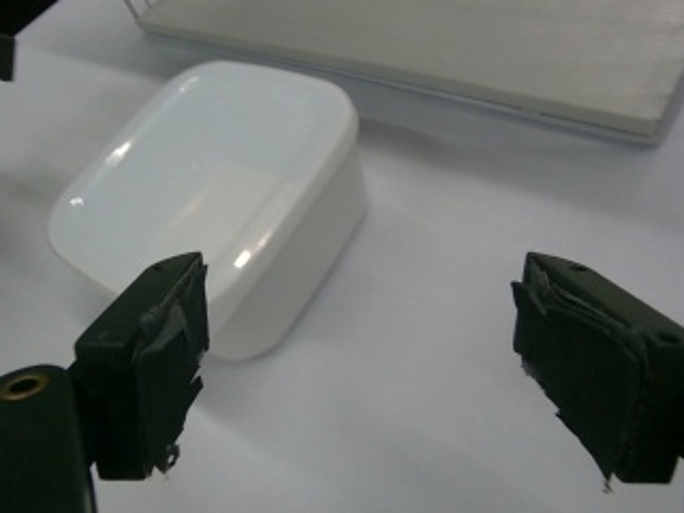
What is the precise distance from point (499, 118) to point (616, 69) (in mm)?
58

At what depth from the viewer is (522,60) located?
25.3 centimetres

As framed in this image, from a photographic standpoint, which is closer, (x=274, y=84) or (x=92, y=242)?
(x=92, y=242)

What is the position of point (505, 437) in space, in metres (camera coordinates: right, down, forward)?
(0.060, 0.067, 0.174)

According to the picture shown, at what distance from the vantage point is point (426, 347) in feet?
0.650

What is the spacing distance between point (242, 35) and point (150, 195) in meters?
0.194

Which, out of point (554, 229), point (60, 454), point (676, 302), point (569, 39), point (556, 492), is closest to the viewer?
point (60, 454)

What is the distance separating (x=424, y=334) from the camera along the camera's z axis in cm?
20.1

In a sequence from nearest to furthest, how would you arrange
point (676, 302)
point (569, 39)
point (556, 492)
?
1. point (556, 492)
2. point (676, 302)
3. point (569, 39)

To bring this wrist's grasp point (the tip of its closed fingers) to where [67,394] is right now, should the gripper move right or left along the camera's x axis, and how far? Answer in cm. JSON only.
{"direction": "left", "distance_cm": 4.2}

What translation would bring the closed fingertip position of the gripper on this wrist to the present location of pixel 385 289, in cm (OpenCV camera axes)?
(1.6, 0.9, 10.4)

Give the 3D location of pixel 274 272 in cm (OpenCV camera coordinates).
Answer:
(-2.9, 0.7, 19.6)

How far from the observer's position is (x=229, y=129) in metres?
0.203

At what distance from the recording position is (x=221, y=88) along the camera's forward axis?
220mm

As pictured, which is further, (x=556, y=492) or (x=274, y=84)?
(x=274, y=84)

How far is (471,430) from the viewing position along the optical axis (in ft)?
0.583

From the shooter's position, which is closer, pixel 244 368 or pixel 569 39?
pixel 244 368

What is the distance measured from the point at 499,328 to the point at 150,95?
300mm

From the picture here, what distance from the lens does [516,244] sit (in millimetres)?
214

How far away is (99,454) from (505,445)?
0.148m

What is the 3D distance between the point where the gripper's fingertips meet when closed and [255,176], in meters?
0.090

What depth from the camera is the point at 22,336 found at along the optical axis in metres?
0.250

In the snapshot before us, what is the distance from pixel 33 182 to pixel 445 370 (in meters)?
0.310

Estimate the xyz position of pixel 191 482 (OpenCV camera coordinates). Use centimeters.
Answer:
(-6.3, 9.4, 19.0)

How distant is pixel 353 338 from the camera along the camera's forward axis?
20.8 cm

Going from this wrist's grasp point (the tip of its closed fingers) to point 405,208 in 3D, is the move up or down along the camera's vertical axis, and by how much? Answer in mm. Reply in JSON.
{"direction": "up", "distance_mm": 31}

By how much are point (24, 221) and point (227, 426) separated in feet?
0.712
